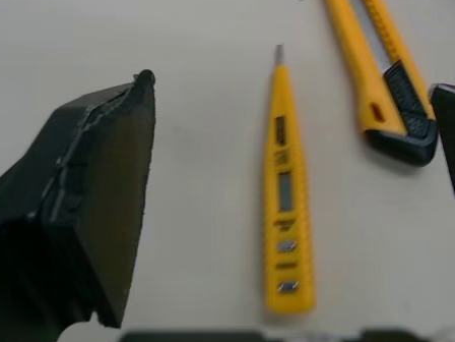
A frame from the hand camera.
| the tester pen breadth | 18 millimetres |
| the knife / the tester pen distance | 96 millimetres |
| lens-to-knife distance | 210 millimetres |
